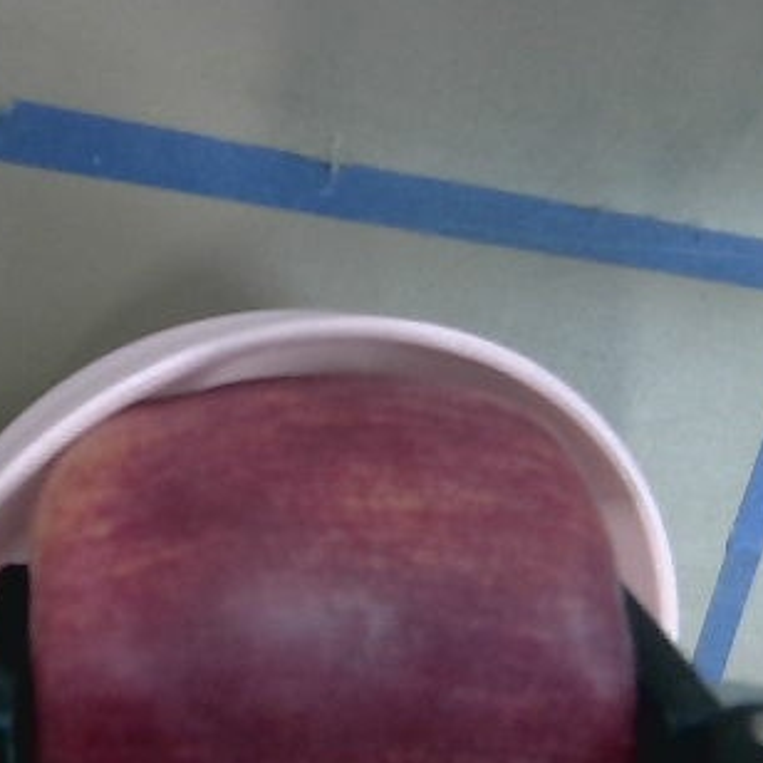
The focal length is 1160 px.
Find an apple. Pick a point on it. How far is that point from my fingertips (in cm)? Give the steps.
Where the fingertips would meet: pixel (304, 623), depth ≈ 15.9 cm
Apple: pixel (330, 637), depth ≈ 12.1 cm
Forward = object depth − fingertip depth = 12.1 − 15.9 = -3.8 cm
Right of the fingertips ≈ 0.0 cm
Down from the fingertips ≈ -0.8 cm
Distance = √(forward² + right² + down²) = √((-3.8)² + 0.0² + (-0.8)²) = 3.9 cm
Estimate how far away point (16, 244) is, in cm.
18.3
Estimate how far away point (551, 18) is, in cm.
20.2
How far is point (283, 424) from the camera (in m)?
0.14
